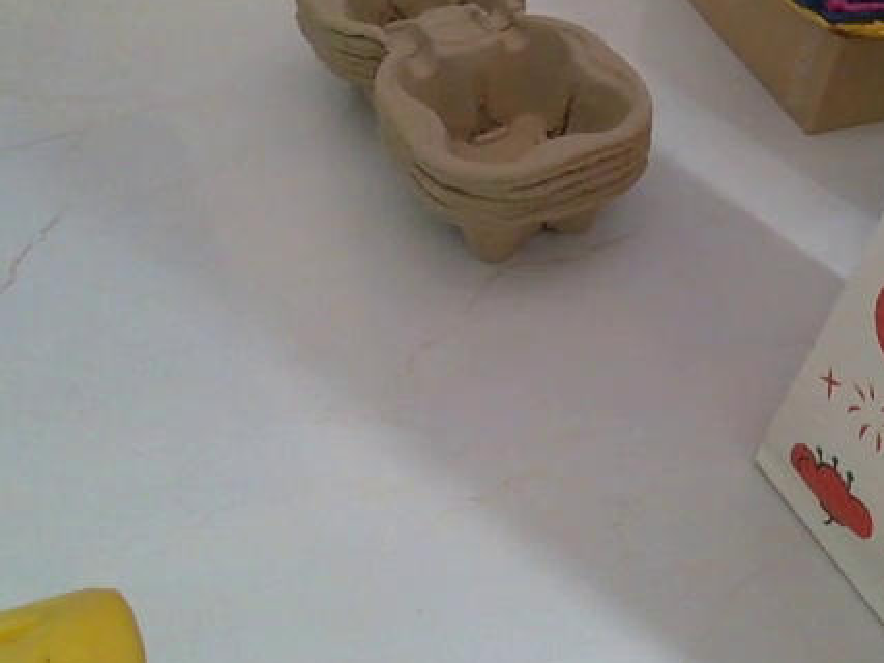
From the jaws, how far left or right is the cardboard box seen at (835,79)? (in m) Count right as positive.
0.150
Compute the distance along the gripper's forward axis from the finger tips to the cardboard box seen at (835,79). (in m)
0.357
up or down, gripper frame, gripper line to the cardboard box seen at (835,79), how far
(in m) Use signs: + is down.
-0.006
